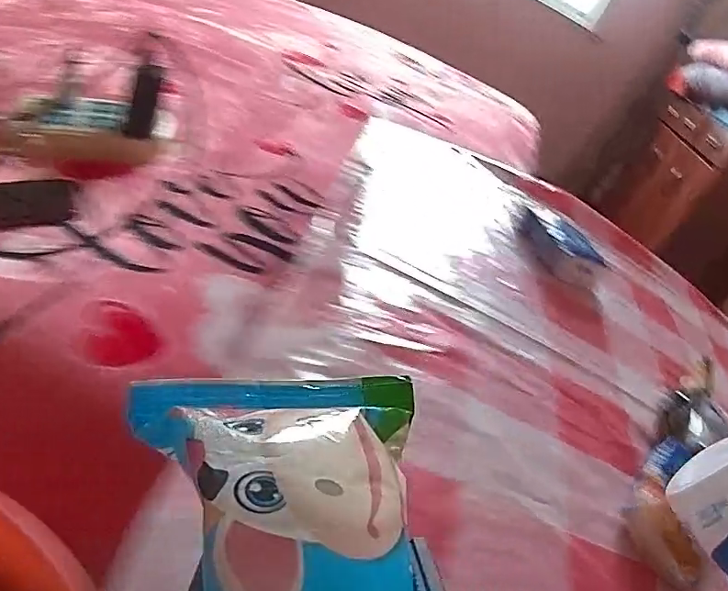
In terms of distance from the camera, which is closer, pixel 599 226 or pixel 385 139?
pixel 385 139

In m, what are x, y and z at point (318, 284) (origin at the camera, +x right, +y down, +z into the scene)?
(-0.023, -0.006, 0.288)

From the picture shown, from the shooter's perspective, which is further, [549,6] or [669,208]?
[549,6]

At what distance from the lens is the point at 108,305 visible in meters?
0.33

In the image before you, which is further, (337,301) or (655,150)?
(655,150)

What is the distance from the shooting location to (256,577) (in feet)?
0.28

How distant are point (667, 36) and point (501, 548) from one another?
9.132ft

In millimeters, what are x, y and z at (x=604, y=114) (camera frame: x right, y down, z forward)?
(1160, -925, 2474)

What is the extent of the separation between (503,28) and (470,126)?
5.698 feet

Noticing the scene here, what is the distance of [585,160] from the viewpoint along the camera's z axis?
2.57 metres

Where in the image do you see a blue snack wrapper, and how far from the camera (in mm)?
[298, 514], 97 mm

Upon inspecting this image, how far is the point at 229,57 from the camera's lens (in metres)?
0.86

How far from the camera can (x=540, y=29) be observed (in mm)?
2387

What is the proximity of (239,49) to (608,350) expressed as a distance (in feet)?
2.69

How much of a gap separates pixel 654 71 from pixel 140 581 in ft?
9.37

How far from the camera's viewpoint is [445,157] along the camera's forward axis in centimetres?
52.8

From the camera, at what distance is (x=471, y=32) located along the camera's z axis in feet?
8.14

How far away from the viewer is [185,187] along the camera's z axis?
500 mm
